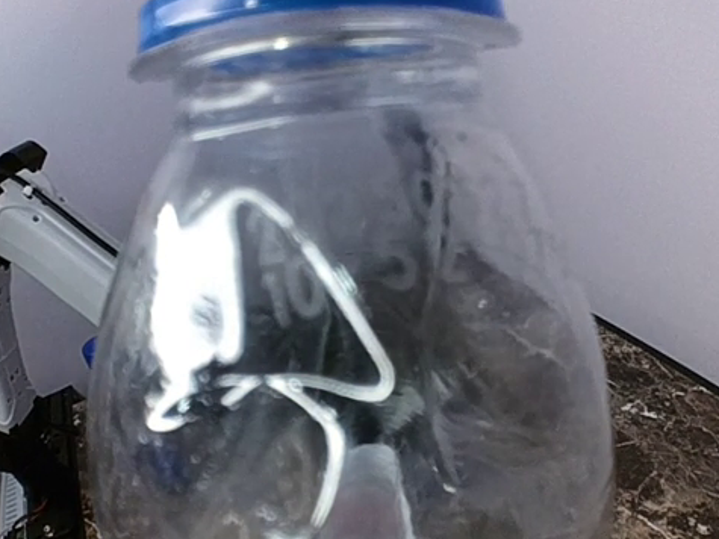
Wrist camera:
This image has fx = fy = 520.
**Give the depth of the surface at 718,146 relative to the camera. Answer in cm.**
The camera is 44.9 centimeters from the surface at 718,146.

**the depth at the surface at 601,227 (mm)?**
I'd say 647 millimeters.

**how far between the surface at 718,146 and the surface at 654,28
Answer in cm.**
It comes to 14.5 centimeters.

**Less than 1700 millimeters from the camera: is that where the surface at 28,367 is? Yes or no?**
Yes.

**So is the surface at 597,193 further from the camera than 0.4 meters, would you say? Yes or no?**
Yes.

